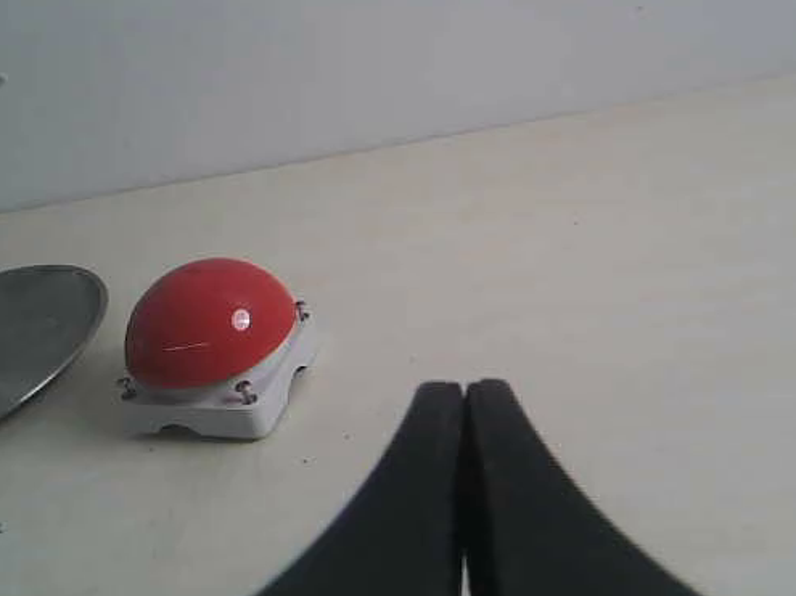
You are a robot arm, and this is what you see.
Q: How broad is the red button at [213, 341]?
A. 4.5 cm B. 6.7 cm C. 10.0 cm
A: C.
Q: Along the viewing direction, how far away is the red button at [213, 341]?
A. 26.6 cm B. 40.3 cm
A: B.
